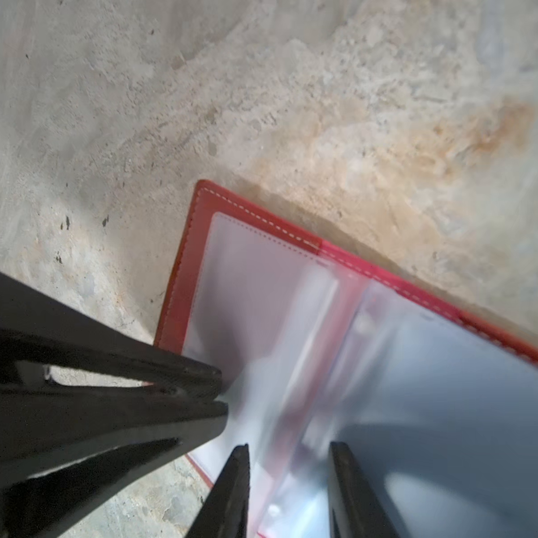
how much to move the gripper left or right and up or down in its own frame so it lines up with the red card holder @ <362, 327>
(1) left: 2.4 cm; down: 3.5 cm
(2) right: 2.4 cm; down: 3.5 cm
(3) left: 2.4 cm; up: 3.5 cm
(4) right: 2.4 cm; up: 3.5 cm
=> 4
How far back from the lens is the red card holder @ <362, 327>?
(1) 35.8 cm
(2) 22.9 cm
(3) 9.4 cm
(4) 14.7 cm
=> 3
